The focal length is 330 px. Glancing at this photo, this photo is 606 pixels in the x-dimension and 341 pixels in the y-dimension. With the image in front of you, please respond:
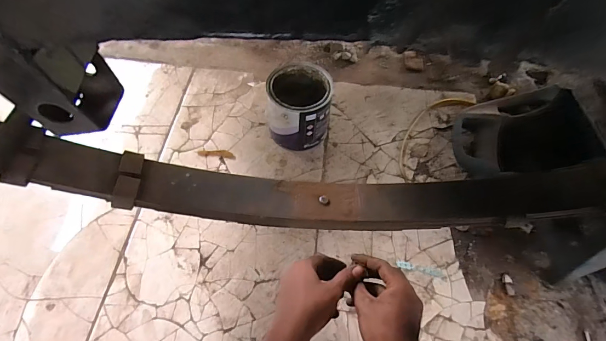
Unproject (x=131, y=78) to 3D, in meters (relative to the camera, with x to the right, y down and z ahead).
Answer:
(-0.449, -0.241, 0.878)

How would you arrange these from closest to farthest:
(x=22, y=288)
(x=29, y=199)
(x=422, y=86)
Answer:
(x=22, y=288), (x=29, y=199), (x=422, y=86)

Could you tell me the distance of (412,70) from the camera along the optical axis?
93.1 cm

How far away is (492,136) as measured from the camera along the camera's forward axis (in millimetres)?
765

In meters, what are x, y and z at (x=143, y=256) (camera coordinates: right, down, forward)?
(-0.326, 0.176, 0.686)

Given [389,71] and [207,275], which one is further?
[389,71]

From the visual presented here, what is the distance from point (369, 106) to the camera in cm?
88.1

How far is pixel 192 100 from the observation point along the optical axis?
34.57 inches

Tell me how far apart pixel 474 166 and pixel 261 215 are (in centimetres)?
55.4

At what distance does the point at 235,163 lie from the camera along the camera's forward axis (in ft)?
2.609

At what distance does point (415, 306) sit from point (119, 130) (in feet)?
2.454

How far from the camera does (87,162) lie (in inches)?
15.82

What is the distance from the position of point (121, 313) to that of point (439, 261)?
0.639m

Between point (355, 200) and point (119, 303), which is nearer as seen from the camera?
point (355, 200)

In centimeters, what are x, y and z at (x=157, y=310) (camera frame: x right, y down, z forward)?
(-27.8, 26.7, 63.9)

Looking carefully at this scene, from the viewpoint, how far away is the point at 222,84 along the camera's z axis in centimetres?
90.1

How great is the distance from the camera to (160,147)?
2.679 ft

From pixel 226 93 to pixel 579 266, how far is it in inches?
34.78

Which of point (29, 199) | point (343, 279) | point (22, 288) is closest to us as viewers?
point (343, 279)

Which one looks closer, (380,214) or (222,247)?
(380,214)

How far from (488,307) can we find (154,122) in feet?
2.812

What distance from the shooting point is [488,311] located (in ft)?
2.163

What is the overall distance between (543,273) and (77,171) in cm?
85.1
